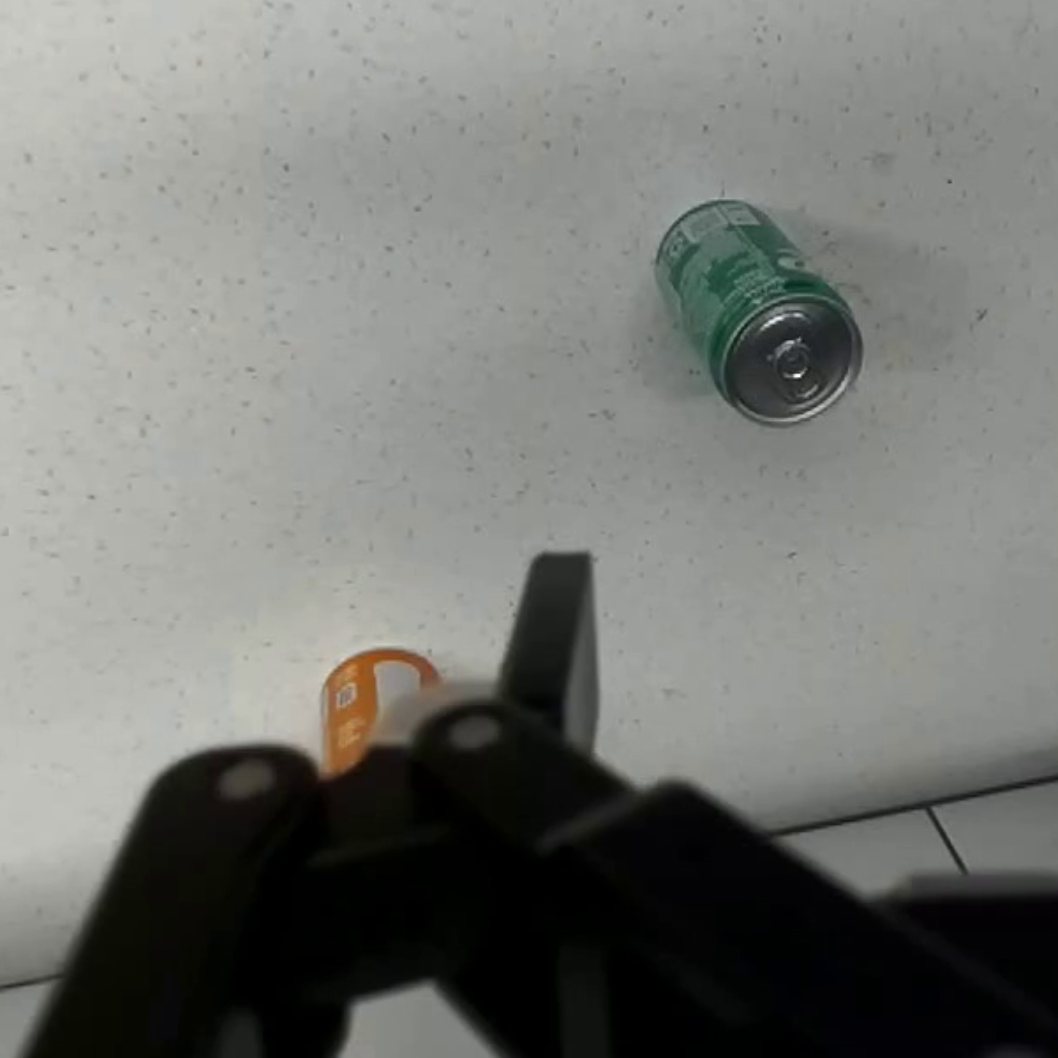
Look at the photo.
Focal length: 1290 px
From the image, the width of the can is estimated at 52 mm.
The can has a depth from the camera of 457 mm.
